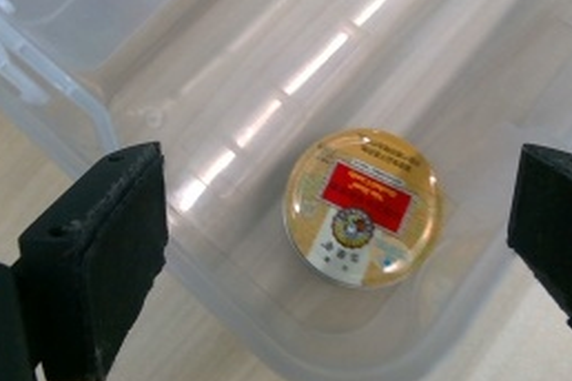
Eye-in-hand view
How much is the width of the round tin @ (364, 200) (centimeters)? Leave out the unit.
6.9
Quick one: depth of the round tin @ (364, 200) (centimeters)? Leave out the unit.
21.1
